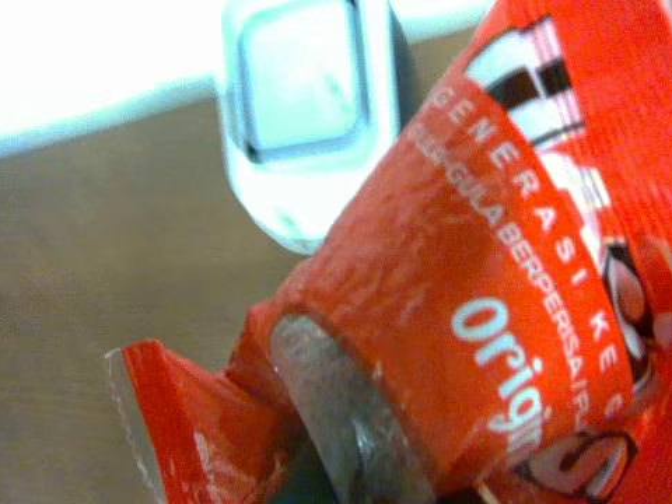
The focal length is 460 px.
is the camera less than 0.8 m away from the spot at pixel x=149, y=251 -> yep
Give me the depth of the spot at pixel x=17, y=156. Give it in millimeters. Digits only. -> 455
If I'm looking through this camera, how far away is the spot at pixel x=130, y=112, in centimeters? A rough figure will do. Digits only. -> 40
